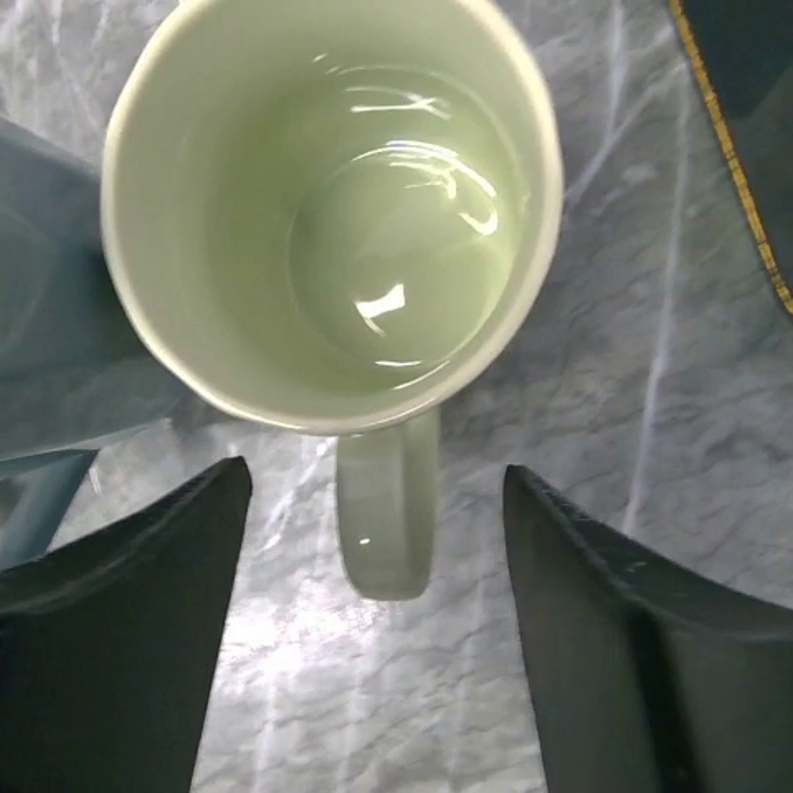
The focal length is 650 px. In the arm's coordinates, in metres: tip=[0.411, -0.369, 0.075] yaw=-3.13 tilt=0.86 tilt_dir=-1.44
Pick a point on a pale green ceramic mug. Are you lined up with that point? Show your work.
Pale green ceramic mug: at (331, 172)
Going straight down, the gripper lands at: (375, 477)
Offset right in the picture ≈ -0.024 m
Offset up in the picture ≈ 0.087 m
Picture right, in the arm's axes = (cos(yaw), sin(yaw)) = (cos(-3.13), sin(-3.13)) = (-1.000, -0.012)
Picture up, in the arm's axes = (-sin(yaw), cos(yaw)) = (0.012, -1.000)
Move = offset right × picture right + offset up × picture up = -0.024 × (-1.000, -0.012) + 0.087 × (0.012, -1.000) = (0.025, -0.087) m
Target = tip + move = (0.411, -0.369) + (0.025, -0.087) = (0.436, -0.456) m
Distance to move = √(0.025² + (-0.087)²) = 0.091 m
Lined up (within 0.02 m)? 0.091 ≥ 0.02, so no
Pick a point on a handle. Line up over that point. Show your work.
Handle: at (387, 466)
Going straight down, the gripper lands at: (375, 477)
Offset right in the picture ≈ 0.006 m
Offset up in the picture ≈ 0.005 m
Picture right, in the arm's axes = (cos(yaw), sin(yaw)) = (cos(-3.13), sin(-3.13)) = (-1.000, -0.012)
Picture up, in the arm's axes = (-sin(yaw), cos(yaw)) = (0.012, -1.000)
Move = offset right × picture right + offset up × picture up = 0.006 × (-1.000, -0.012) + 0.005 × (0.012, -1.000) = (-0.006, -0.005) m
Target = tip + move = (0.411, -0.369) + (-0.006, -0.005) = (0.405, -0.374) m
Distance to move = √((-0.006)² + (-0.005)²) = 0.008 m
Lined up before moving (within 0.02 m)? 0.008 < 0.02, so yes
